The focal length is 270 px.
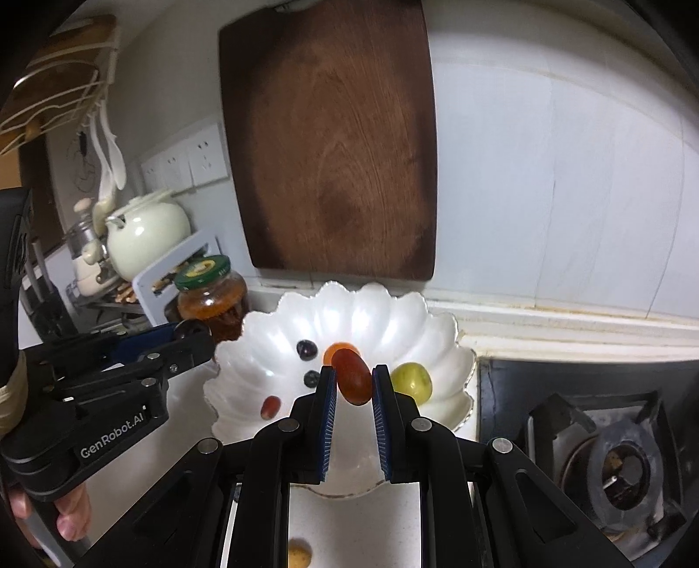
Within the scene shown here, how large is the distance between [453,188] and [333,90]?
0.572 feet

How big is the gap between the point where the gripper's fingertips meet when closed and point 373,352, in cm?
22.2

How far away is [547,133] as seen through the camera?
19.6 cm

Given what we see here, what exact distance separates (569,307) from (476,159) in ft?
0.825

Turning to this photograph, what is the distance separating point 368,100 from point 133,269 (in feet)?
1.295

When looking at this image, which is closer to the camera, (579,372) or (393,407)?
(393,407)

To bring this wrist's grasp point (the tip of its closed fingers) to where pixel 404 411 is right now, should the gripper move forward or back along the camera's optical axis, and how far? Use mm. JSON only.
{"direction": "back", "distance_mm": 40}

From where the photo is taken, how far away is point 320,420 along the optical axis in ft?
0.272

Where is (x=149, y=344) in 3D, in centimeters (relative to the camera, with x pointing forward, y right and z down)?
(13.3, -12.9, 2.8)

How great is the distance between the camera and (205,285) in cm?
28.8

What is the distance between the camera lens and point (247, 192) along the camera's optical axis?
325 mm

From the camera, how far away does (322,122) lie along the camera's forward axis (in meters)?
0.248

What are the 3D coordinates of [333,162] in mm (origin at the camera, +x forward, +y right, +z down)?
(273, -22, -154)

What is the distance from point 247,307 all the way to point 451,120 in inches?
13.47

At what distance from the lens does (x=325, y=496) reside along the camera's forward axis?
0.149 meters

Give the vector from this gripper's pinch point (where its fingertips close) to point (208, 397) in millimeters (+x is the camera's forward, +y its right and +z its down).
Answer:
(102, -147, 62)

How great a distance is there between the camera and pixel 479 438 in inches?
9.04

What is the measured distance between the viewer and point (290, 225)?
1.100ft

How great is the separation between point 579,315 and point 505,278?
0.476 feet

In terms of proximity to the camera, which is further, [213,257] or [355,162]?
[213,257]

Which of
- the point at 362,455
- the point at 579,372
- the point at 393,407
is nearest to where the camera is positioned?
the point at 393,407

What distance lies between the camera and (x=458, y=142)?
0.243m

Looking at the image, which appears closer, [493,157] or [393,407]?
[393,407]

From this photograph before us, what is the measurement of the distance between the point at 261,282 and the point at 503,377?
1.331 feet

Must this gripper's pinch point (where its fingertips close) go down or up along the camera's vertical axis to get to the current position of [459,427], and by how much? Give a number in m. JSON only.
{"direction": "down", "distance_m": 0.065}

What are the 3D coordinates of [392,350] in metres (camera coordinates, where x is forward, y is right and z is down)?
(0.343, 0.051, 0.064)

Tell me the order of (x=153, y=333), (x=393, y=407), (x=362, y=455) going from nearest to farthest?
(x=393, y=407) → (x=153, y=333) → (x=362, y=455)
